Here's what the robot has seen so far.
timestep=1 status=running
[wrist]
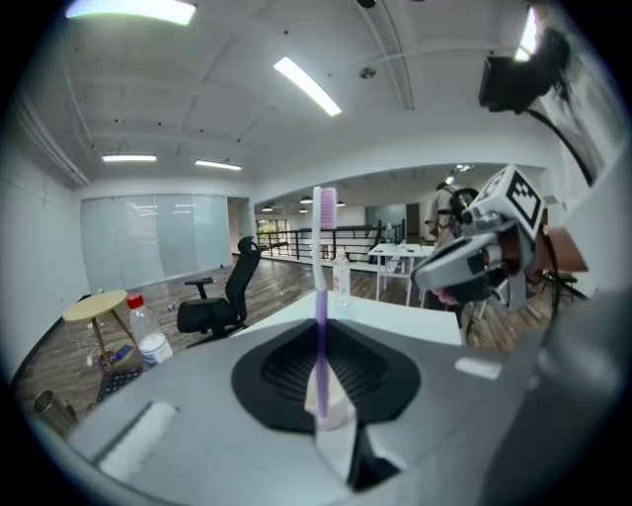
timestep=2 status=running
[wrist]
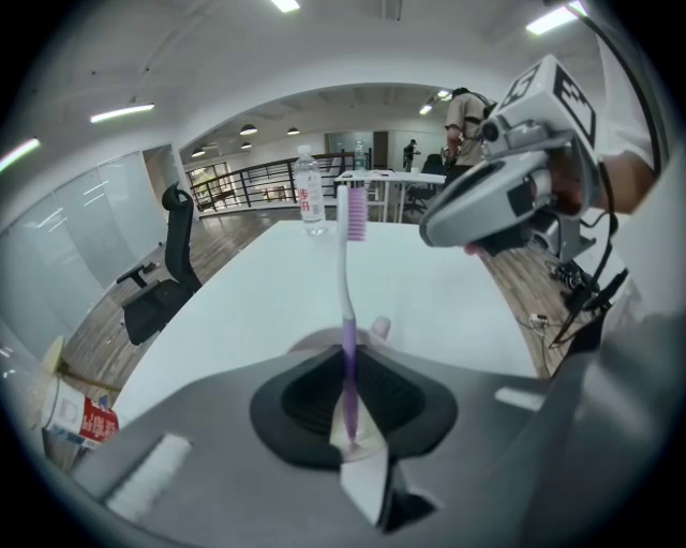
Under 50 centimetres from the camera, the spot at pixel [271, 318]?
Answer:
yes
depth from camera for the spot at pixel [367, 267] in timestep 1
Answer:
about 327 centimetres
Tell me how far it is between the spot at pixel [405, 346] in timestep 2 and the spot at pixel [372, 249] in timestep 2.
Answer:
about 22 centimetres
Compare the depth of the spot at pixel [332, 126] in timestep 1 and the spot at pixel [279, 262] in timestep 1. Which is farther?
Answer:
the spot at pixel [279, 262] in timestep 1
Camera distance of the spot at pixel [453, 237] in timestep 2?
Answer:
about 11 centimetres
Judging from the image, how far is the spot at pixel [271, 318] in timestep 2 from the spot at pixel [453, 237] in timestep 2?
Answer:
about 25 centimetres
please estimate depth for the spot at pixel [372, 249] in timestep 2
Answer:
about 35 centimetres
